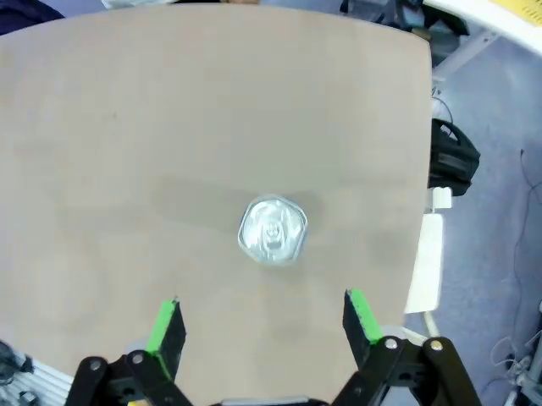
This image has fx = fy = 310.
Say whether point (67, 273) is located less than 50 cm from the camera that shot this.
Yes.
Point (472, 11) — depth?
36.6 cm.
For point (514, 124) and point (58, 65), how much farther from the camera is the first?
84.5 cm.
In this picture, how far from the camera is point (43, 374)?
50.6 cm.
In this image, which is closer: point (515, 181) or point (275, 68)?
Point (275, 68).
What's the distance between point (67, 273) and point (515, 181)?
177.4 cm.
